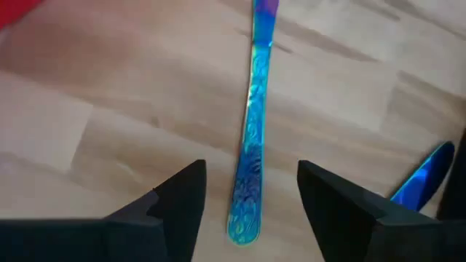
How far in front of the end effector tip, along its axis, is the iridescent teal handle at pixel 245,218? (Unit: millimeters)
Roughly 16 mm
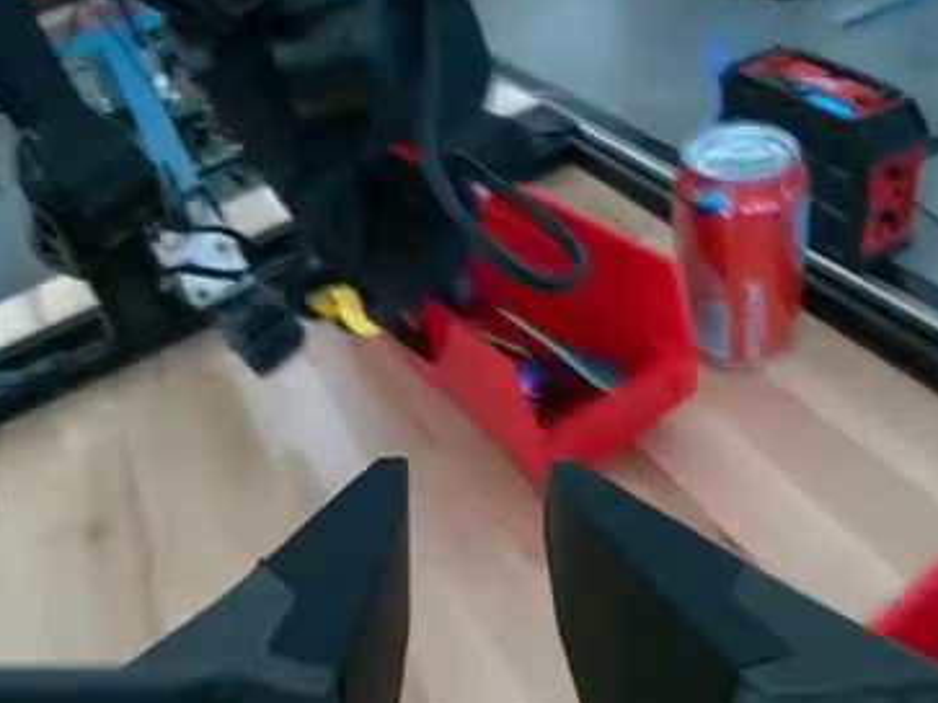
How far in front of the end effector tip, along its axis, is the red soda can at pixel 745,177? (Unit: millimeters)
Roughly 316 mm
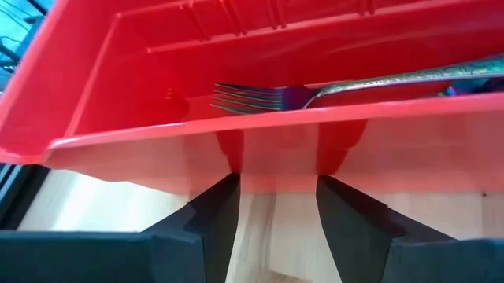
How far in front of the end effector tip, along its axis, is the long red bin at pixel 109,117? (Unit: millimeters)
Roughly 36 mm
